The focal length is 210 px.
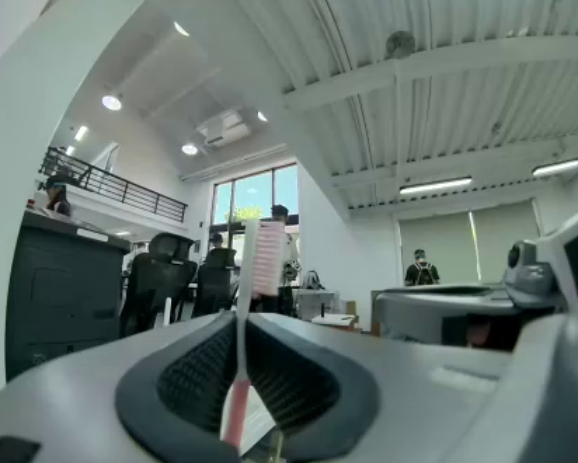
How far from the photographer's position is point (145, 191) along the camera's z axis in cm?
534.5

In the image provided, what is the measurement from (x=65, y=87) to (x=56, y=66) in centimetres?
6.6

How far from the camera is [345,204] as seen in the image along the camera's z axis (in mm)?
4614

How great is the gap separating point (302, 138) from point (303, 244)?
3323mm

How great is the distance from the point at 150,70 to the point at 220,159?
3.369 m

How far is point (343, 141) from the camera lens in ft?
8.510

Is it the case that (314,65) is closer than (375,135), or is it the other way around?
(314,65)

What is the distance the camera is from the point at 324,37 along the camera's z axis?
4.087 ft

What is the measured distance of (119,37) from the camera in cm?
236.9

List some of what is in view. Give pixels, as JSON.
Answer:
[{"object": "slim pink-and-white toothbrush", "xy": [265, 254]}]

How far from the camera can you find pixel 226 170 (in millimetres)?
6692

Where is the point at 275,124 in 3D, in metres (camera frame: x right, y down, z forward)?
(-0.096, -1.054, 1.941)

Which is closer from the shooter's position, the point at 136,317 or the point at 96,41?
the point at 96,41

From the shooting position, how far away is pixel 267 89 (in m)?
1.582

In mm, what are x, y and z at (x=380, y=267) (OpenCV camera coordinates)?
(2029, 795, 4720)

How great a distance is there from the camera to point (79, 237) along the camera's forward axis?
1.608ft

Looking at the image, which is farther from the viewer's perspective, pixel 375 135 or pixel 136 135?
pixel 136 135

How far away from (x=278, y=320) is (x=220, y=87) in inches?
221.16
